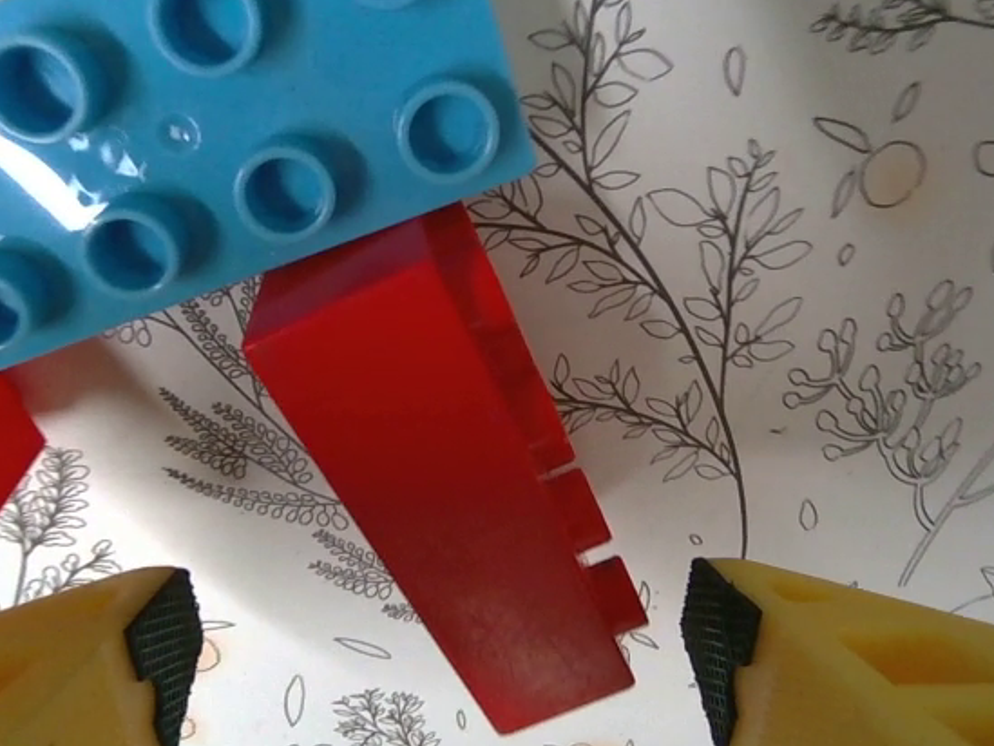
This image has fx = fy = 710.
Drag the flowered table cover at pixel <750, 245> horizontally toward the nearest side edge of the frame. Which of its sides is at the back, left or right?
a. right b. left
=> b
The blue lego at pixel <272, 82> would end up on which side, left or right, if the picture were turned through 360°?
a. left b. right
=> a
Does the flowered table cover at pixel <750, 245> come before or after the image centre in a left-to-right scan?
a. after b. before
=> a
